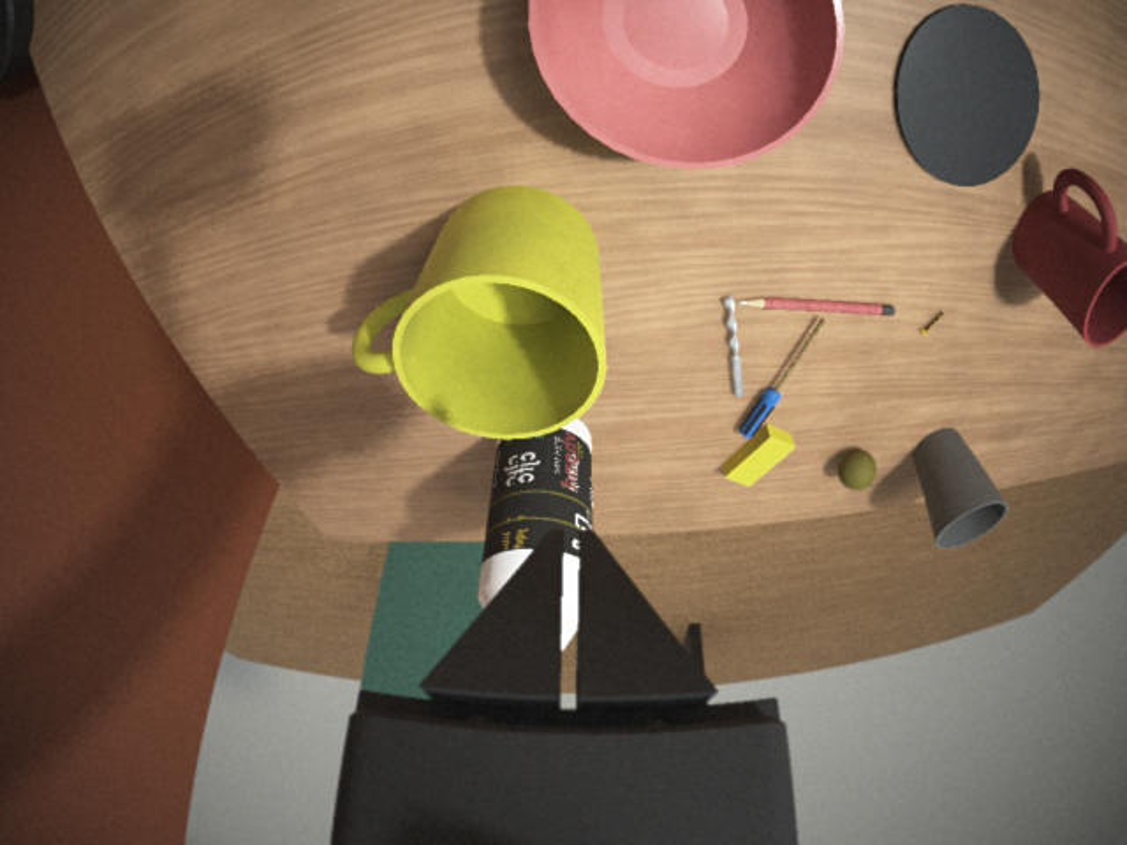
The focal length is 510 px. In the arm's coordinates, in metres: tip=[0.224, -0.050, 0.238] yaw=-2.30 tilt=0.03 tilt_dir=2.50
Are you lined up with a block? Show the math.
Block: at (758, 455)
Where the gripper would land: (574, 240)
Gap right in the image ≈ 0.138 m
Gap up in the image ≈ -0.160 m
Image right, in the arm's axes = (cos(yaw), sin(yaw)) = (cos(-2.30), sin(-2.30)) = (-0.666, -0.746)
Image up, in the arm's axes = (-sin(yaw), cos(yaw)) = (0.746, -0.666)
Move = gap right * image right + gap up * image up = 0.138 * (-0.666, -0.746) + (-0.160) * (0.746, -0.666) = (-0.211, 0.004) m
Target = tip + move = (0.224, -0.050) + (-0.211, 0.004) = (0.013, -0.046) m
Distance to move = sqrt((-0.211)^2 + 0.004^2) = 0.211 m
Lined up (within 0.02 m)? 0.211 >= 0.02, so no
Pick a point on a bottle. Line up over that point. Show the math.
Bottle: at (537, 504)
Where the gripper would land: (574, 240)
Gap right in the image ≈ -0.020 m
Gap up in the image ≈ -0.129 m
Image right, in the arm's axes = (cos(yaw), sin(yaw)) = (cos(-2.30), sin(-2.30)) = (-0.666, -0.746)
Image up, in the arm's axes = (-sin(yaw), cos(yaw)) = (0.746, -0.666)
Move = gap right * image right + gap up * image up = -0.020 * (-0.666, -0.746) + (-0.129) * (0.746, -0.666) = (-0.083, 0.101) m
Target = tip + move = (0.224, -0.050) + (-0.083, 0.101) = (0.141, 0.051) m
Distance to move = sqrt((-0.083)^2 + 0.101^2) = 0.131 m
Lined up already (within 0.02 m)? 0.131 >= 0.02, so no
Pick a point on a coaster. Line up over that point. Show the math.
Coaster: at (965, 95)
Where the gripper would land: (574, 240)
Gap right in the image ≈ 0.198 m
Gap up in the image ≈ 0.111 m
Image right, in the arm's axes = (cos(yaw), sin(yaw)) = (cos(-2.30), sin(-2.30)) = (-0.666, -0.746)
Image up, in the arm's axes = (-sin(yaw), cos(yaw)) = (0.746, -0.666)
Move = gap right * image right + gap up * image up = 0.198 * (-0.666, -0.746) + 0.111 * (0.746, -0.666) = (-0.049, -0.222) m
Target = tip + move = (0.224, -0.050) + (-0.049, -0.222) = (0.175, -0.272) m
Distance to move = sqrt((-0.049)^2 + (-0.222)^2) = 0.227 m
Lined up already (within 0.02 m)? 0.227 >= 0.02, so no
